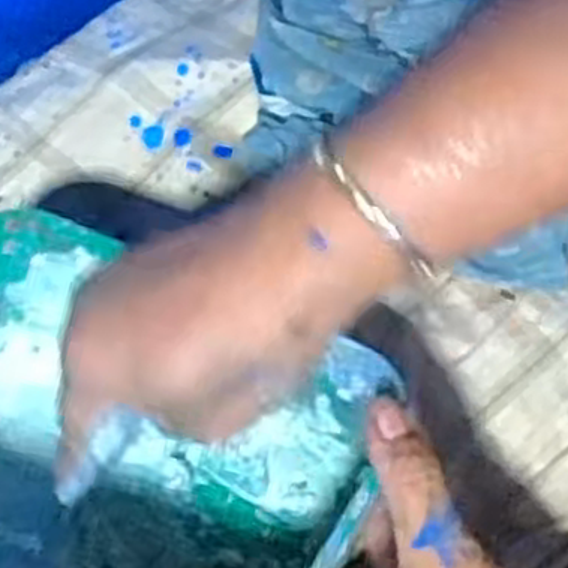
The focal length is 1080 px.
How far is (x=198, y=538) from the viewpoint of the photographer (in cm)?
45.3

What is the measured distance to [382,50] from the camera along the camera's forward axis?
0.52 metres

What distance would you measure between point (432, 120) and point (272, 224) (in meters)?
0.06

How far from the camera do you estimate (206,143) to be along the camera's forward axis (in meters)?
0.55

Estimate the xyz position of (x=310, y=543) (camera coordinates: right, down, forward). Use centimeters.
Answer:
(1.1, 10.3, 45.0)

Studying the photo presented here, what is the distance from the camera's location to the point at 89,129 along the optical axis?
1.820 feet

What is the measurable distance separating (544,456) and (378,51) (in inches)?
7.97

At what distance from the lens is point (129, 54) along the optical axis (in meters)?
0.57

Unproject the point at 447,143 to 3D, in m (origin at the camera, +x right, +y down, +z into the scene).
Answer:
(0.048, -0.041, 0.313)

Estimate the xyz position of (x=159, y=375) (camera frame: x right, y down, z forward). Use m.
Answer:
(-0.038, 0.028, 0.339)

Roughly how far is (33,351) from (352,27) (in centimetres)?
22.0

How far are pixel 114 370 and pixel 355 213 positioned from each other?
92 millimetres

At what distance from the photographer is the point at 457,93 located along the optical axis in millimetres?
317

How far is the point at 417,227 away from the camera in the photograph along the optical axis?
1.051 feet

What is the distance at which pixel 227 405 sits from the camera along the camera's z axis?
0.34m

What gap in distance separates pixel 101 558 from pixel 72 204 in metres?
0.18

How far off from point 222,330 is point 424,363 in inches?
6.97

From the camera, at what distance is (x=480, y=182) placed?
31.5 cm
